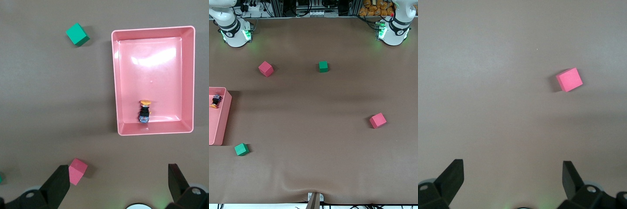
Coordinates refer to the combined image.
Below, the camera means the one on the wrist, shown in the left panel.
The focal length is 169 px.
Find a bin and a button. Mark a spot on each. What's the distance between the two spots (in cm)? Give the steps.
Bin: pixel (155, 131), depth: about 55.1 cm
Button: pixel (144, 111), depth: about 59.8 cm
Gap in the image plane: about 7.2 cm
Depth gap = 59.8 - 55.1 = 4.7 cm
Distance = sqrt(gap in the image plane^2 + depth gap^2) = sqrt(7.2^2 + 4.7^2) = 8.6 cm
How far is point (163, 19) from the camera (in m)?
0.560
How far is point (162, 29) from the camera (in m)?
0.487
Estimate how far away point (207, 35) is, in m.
0.567
